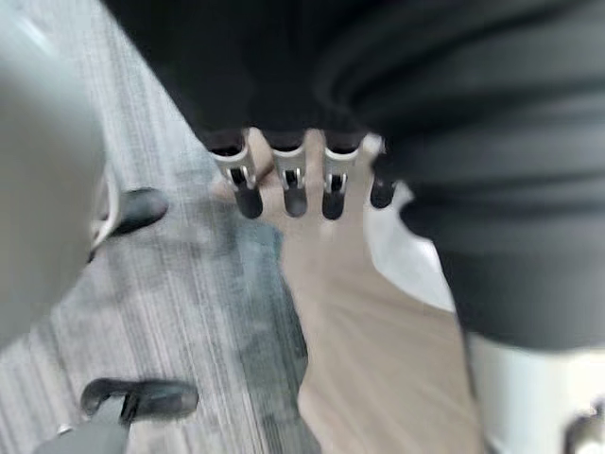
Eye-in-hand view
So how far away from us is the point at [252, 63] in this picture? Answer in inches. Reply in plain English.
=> It's roughly 2.5 inches from the lens.
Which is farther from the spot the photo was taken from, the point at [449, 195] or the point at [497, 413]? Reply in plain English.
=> That would be the point at [497, 413].
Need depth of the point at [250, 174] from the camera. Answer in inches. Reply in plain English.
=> Its depth is about 5.5 inches.
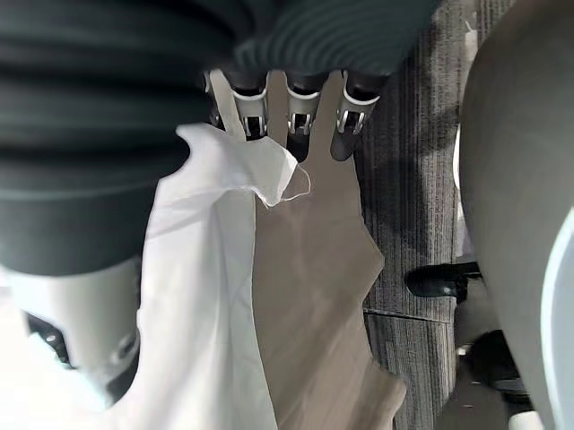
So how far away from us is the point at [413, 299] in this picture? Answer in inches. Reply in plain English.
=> It's roughly 24.4 inches from the lens.
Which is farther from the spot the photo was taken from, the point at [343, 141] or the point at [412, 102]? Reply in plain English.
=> That would be the point at [412, 102].
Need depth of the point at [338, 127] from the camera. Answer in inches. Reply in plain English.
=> Its depth is about 5.9 inches.
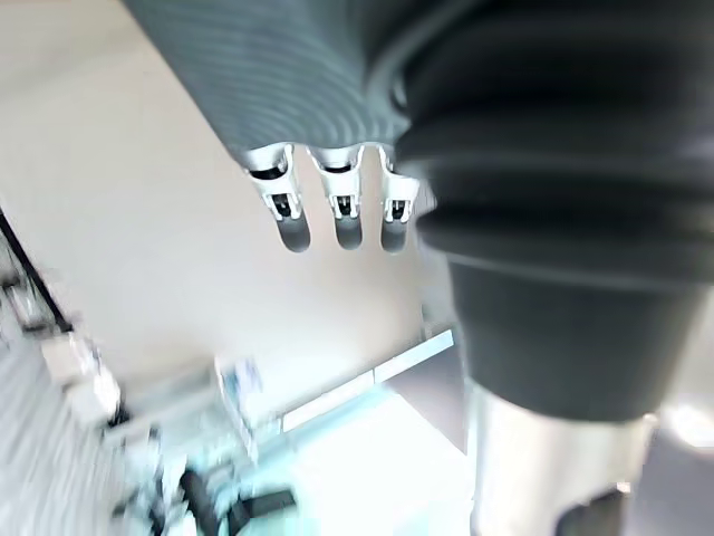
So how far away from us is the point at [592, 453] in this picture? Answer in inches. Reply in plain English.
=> It's roughly 2.7 inches from the lens.
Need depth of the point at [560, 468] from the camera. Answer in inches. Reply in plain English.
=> Its depth is about 2.8 inches.
